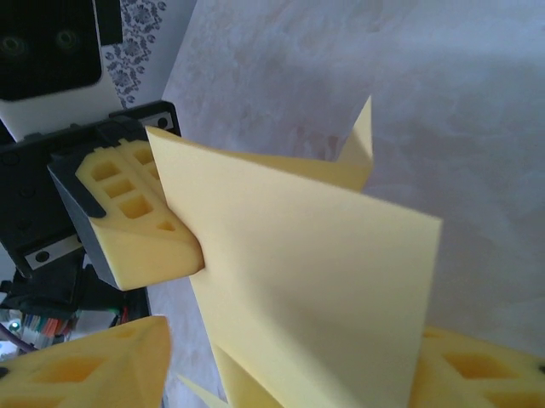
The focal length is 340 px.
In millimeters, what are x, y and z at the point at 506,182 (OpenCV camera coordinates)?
(85, -9, 121)

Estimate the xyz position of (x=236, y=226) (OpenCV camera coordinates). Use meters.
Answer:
(-0.010, 0.005, 0.091)

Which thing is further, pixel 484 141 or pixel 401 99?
pixel 401 99

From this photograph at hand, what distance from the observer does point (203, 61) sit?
454 mm

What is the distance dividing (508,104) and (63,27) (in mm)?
172

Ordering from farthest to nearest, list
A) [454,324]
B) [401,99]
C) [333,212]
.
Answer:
1. [401,99]
2. [454,324]
3. [333,212]

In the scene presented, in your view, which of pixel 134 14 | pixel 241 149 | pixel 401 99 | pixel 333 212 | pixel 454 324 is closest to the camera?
pixel 333 212

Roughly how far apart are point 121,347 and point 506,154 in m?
0.139

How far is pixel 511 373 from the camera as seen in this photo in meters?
0.063

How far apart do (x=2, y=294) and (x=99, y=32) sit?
36.5cm

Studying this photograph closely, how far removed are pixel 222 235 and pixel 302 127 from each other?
151 mm

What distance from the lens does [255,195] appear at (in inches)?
3.09

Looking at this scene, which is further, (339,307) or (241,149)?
(241,149)

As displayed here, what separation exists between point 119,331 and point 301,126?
0.610 ft

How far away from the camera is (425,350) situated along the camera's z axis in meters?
0.070

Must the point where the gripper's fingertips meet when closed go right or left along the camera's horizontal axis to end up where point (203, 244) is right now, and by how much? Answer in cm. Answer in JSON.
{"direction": "left", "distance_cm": 2.4}

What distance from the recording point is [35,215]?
14.8cm

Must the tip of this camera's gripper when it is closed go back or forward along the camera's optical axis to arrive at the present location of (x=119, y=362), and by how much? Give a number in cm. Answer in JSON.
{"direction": "back", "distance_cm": 2.7}

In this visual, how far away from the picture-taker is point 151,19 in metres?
0.598

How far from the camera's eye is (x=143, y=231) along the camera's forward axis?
116 millimetres

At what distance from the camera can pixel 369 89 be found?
188mm

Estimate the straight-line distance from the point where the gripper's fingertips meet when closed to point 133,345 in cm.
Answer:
3.8

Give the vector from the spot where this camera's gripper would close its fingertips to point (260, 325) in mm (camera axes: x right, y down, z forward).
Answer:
(-5, 2, 11)

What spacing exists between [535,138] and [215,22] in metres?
0.443

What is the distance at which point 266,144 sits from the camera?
0.879 feet

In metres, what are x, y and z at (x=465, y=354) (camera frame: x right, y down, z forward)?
(0.041, 0.032, 0.071)

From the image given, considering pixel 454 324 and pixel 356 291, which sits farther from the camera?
pixel 454 324
